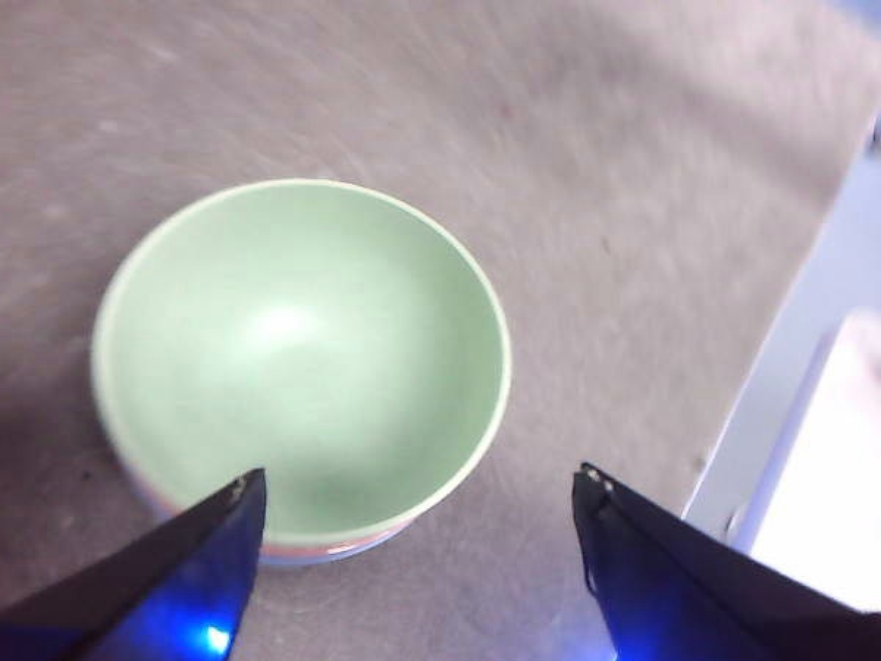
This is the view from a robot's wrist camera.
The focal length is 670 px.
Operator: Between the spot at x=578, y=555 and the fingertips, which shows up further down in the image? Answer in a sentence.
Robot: In the image, the spot at x=578, y=555 appears further down.
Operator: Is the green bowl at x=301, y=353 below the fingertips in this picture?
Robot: No.
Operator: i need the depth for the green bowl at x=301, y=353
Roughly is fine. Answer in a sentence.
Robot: From the lens, the green bowl is about 34 cm away.
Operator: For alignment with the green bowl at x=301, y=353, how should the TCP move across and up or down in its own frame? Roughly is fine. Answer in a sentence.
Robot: The alignment correction needed for the green bowl at x=301, y=353 in the tool frame is 6 cm to the left and 5 cm down.
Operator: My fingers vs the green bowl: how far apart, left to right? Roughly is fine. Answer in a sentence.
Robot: Laterally, the green bowl lies away from the gripper tips by 6 cm to the left.
